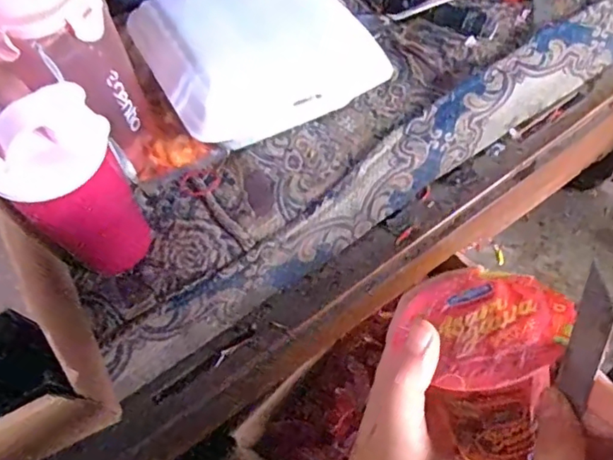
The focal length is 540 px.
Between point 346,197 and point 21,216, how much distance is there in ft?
0.800

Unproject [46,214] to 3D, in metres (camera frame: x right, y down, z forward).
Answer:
(-0.181, -0.010, 0.396)

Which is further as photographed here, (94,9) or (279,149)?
(279,149)

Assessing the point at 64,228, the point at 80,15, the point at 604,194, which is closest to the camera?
the point at 80,15

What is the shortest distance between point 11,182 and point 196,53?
173 millimetres

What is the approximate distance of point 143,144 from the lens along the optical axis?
1.621 ft

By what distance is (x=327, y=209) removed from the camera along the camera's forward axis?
1.533 ft

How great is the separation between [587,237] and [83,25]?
71.9 centimetres

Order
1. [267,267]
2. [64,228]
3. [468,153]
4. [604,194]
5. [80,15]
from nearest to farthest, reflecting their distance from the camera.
[80,15], [64,228], [267,267], [468,153], [604,194]

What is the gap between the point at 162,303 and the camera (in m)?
0.438

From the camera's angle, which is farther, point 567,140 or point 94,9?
point 567,140

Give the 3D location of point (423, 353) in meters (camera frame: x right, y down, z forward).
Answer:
(0.042, 0.045, 0.191)

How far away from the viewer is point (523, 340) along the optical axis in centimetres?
20.1

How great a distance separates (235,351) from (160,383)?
0.066 meters

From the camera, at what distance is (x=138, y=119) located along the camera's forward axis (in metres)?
0.480

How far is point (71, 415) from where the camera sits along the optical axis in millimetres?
342

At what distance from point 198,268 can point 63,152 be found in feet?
0.462

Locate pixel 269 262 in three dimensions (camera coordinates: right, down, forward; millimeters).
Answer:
(-31, 28, 461)

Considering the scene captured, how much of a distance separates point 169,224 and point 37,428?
0.641ft

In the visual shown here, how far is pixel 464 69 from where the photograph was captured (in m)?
0.509

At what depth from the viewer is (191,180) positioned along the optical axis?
0.494m

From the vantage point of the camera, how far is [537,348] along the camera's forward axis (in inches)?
7.65

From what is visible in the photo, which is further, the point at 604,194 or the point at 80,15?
the point at 604,194
